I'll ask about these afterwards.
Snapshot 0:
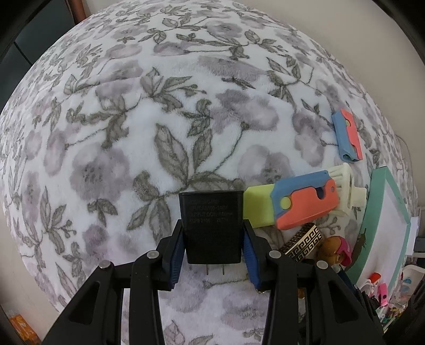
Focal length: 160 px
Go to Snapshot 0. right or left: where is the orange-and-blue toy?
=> right
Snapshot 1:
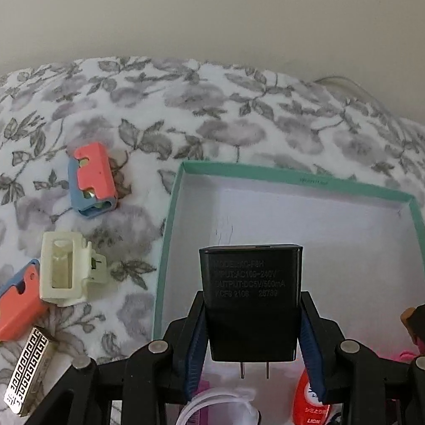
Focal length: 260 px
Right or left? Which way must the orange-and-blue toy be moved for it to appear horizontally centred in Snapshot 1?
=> right
